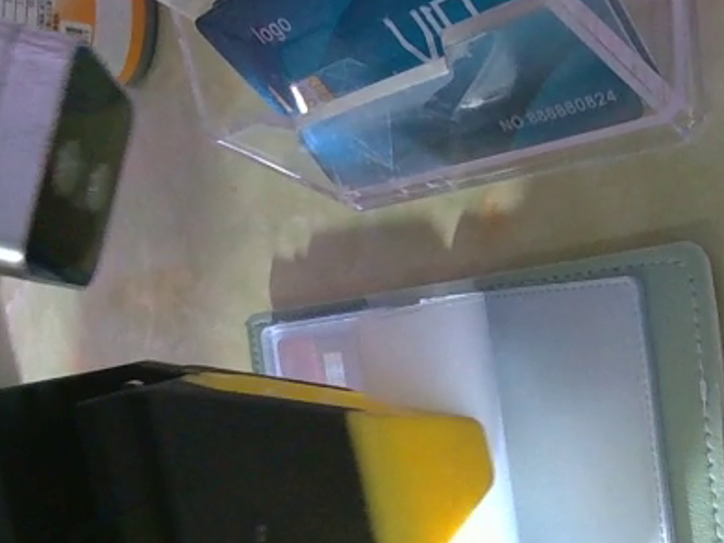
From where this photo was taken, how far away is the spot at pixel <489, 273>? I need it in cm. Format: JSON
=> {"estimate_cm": 17.7}
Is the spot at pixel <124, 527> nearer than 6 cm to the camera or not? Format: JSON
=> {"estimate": false}
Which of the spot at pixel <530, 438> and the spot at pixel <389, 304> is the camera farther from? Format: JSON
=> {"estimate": "spot at pixel <389, 304>"}
